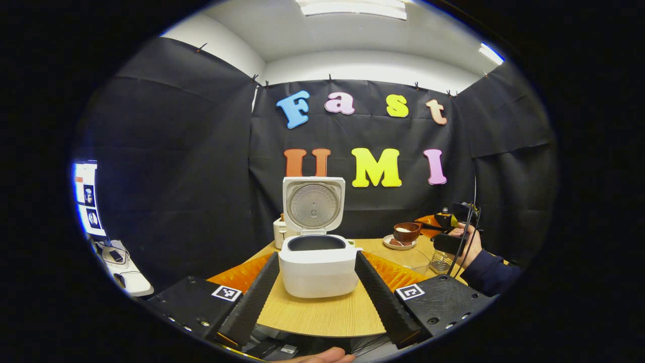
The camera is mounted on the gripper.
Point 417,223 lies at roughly 38 cm from the camera.
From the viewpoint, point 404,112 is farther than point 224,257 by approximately 24 cm.
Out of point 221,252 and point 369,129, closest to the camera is point 221,252.
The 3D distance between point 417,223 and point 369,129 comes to 88 cm.
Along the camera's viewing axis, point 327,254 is 35 cm out.
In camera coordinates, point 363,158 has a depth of 105 cm.
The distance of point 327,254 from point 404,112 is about 124 cm.
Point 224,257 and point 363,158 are 118 cm apart.
